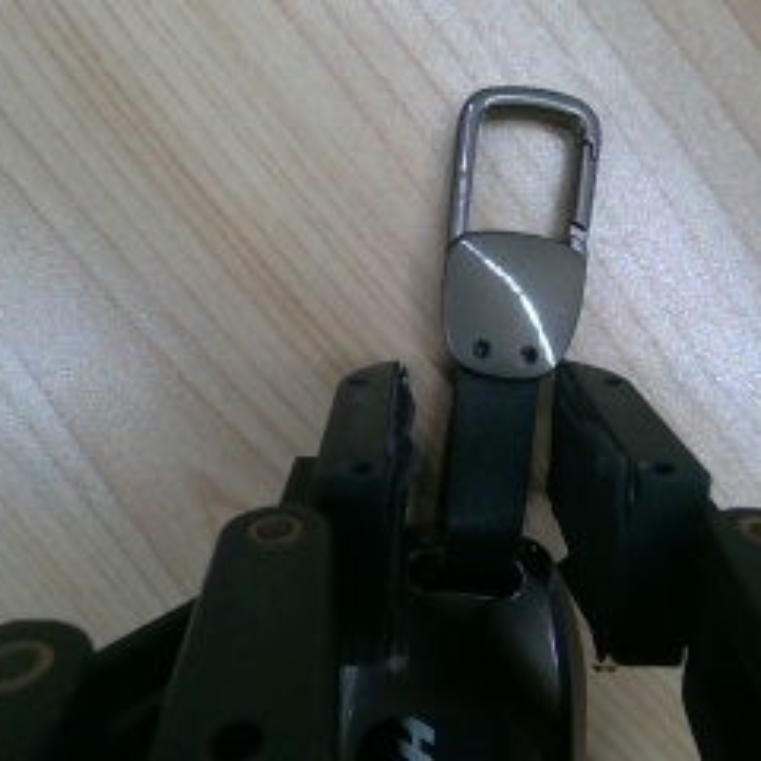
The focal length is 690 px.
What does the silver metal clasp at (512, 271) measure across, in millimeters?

20

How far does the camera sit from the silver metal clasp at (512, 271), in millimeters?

85

